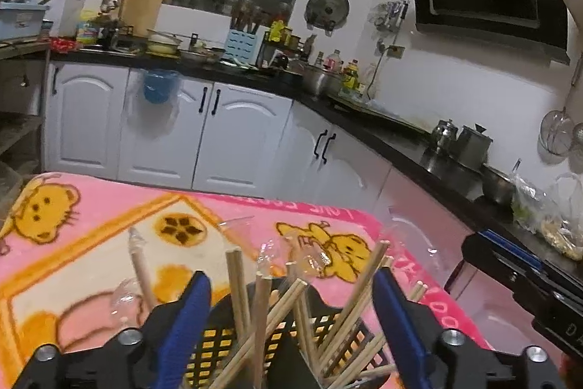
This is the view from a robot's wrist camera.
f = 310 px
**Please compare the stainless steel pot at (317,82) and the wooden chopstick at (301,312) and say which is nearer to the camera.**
The wooden chopstick.

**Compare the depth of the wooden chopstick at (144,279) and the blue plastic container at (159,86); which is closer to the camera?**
The wooden chopstick.

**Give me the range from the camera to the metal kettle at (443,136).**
107.7 cm.

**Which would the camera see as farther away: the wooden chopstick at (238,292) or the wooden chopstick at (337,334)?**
The wooden chopstick at (337,334).

